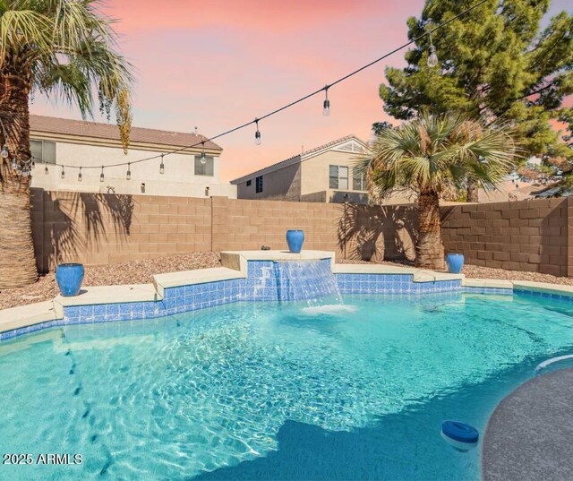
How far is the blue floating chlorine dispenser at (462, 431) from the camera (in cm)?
290.4
